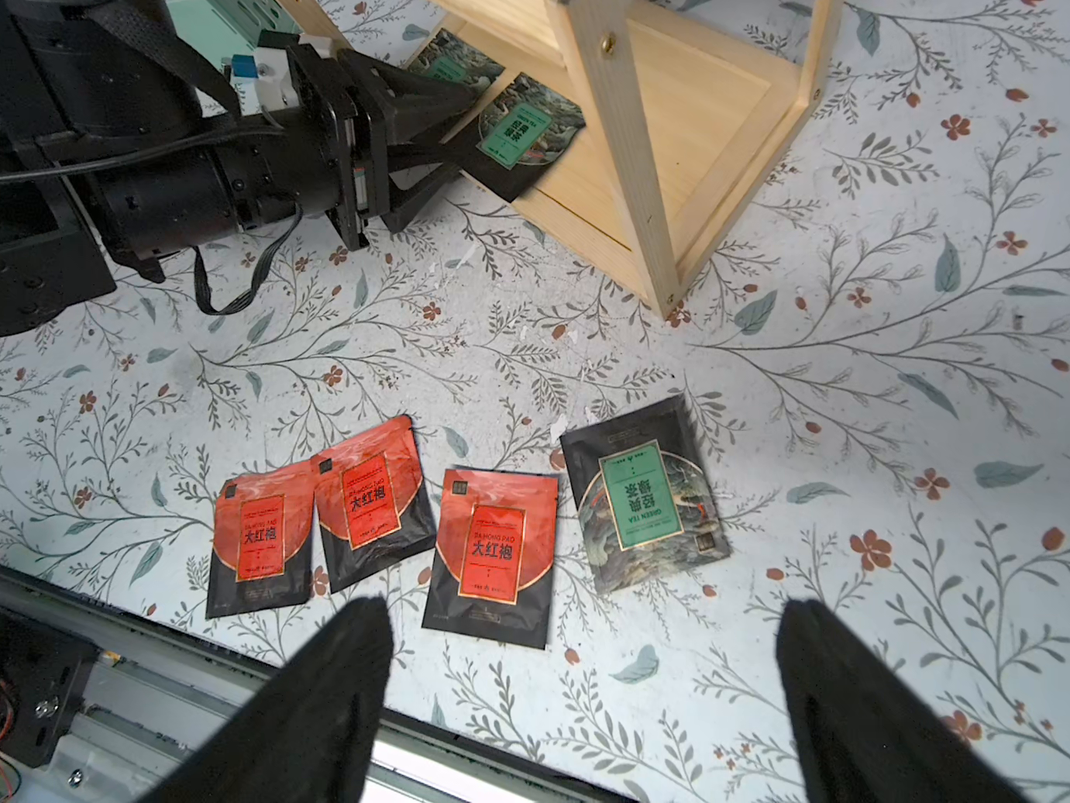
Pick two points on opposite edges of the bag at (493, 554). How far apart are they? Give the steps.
True span ≈ 7.6 cm
Edge pixels: (436, 546), (552, 563)
Span in pixels = √((552 − 436)² + (563 − 546)²) = 117 px
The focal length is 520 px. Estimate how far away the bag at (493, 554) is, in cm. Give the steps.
Distance = focal length × true span / span in pixels = 520 × 7.6 / 117 = 33.8 cm
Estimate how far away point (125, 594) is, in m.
0.382
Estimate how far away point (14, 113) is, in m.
0.212
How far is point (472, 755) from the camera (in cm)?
29.4
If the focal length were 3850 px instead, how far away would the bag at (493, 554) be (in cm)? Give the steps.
Distance = focal length × true span / span in pixels = 3850 × 7.6 / 117 = 250.1 cm
